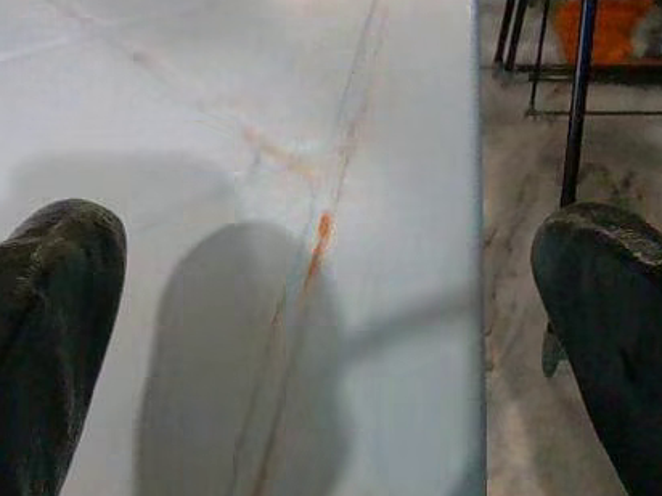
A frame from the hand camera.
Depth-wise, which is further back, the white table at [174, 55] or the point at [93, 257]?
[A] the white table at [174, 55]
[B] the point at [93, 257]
[A] the white table at [174, 55]

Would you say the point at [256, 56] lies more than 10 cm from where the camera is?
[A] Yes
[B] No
[A] Yes

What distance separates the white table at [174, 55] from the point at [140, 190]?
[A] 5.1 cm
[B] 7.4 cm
[B] 7.4 cm

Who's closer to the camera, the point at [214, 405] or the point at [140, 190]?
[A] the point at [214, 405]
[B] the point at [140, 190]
[A] the point at [214, 405]

